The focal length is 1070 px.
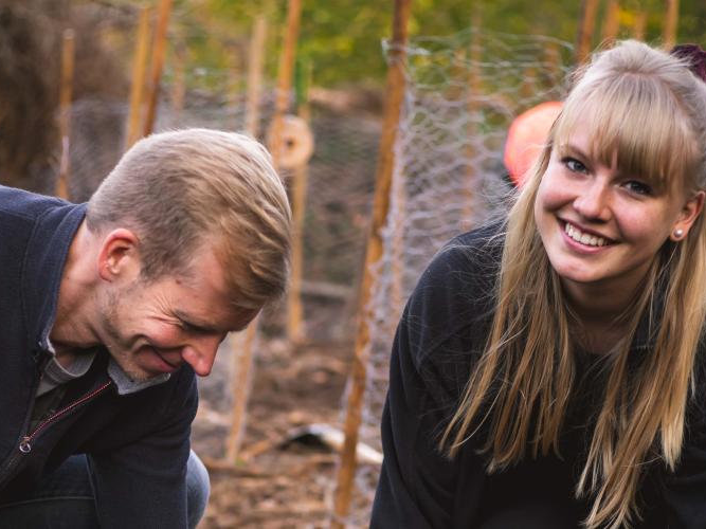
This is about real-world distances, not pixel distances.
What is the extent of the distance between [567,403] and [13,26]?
611cm

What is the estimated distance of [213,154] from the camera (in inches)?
65.4

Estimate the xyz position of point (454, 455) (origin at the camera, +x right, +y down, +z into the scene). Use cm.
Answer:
(20, 37, 211)

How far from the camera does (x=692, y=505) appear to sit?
6.75 feet

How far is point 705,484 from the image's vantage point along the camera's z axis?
81.0 inches

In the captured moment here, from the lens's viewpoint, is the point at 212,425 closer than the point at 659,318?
No

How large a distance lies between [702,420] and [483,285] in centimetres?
48

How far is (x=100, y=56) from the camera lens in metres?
7.80

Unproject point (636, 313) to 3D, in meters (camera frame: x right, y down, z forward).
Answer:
(0.53, 0.09, 2.03)

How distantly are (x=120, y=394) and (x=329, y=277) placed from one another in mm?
6379

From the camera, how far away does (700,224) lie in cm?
196

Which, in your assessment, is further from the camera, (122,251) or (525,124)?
(525,124)

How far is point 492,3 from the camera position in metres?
7.22

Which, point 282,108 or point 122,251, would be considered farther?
point 282,108

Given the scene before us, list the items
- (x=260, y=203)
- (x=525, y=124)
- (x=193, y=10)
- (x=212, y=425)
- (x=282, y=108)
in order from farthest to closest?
(x=193, y=10)
(x=212, y=425)
(x=282, y=108)
(x=525, y=124)
(x=260, y=203)

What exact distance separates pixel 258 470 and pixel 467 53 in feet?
12.6

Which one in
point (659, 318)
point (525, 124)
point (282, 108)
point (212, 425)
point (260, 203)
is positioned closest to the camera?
point (260, 203)

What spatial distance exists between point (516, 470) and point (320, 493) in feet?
6.35

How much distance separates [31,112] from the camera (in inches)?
294

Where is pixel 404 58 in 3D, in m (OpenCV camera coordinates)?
(0.14, -0.55, 2.89)

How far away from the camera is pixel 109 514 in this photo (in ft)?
6.63

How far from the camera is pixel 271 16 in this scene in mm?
8042

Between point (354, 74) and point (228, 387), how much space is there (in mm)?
3253
